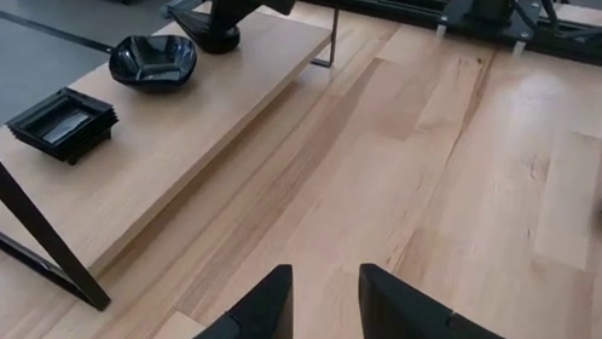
Input: Depth of the rounded black dish at pixel <151, 65> from the viewer?
Output: 38.6 centimeters.
Input: Estimate the rounded black dish at pixel <151, 65>'s real width, not how big it looks in the image.
Output: 8.6 centimeters.
